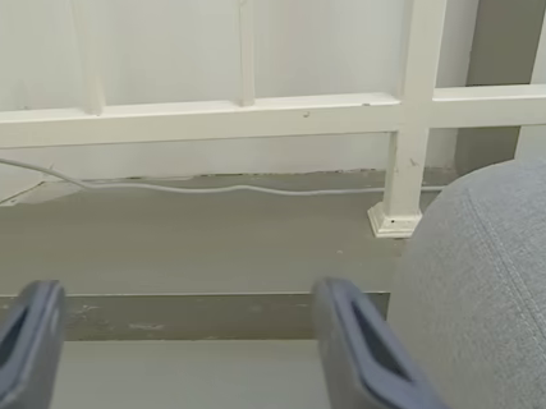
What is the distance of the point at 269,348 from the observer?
778mm

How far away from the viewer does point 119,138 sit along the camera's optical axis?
79.7cm

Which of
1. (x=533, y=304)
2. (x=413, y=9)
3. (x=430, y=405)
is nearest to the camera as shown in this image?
(x=430, y=405)

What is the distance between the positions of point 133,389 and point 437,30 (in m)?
0.543

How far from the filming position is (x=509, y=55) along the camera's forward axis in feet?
3.217

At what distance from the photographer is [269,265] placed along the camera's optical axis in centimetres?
81.4

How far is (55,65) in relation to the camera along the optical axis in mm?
985

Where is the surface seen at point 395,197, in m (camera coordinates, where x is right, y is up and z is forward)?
(0.159, 0.007, 0.867)

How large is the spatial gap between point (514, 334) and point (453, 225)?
0.388 ft

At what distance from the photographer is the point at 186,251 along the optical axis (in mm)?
848

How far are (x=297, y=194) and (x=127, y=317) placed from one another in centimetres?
34.4

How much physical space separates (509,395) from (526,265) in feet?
0.278

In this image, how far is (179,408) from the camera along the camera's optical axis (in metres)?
0.691

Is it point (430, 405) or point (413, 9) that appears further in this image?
point (413, 9)

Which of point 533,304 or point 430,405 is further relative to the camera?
point 533,304

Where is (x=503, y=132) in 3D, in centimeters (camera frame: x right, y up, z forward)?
(34.2, 10.6, 101.9)

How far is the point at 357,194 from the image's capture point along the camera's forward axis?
0.983 meters

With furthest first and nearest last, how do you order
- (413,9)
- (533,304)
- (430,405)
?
(413,9) > (533,304) > (430,405)

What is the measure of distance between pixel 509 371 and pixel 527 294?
0.048 meters

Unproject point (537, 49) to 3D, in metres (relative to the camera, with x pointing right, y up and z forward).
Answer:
(0.373, 0.220, 0.977)

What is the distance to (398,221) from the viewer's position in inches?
34.71

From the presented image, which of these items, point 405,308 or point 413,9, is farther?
point 413,9

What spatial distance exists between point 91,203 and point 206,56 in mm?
296
